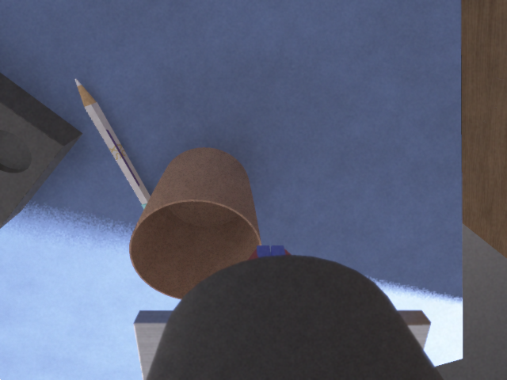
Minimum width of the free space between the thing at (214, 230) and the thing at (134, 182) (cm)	0.8
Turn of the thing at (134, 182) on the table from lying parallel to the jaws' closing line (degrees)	72
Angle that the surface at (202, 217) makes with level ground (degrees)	0
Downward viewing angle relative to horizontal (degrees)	61
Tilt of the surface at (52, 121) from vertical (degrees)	0
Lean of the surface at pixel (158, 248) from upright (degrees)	1
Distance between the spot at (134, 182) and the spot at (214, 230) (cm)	7.8
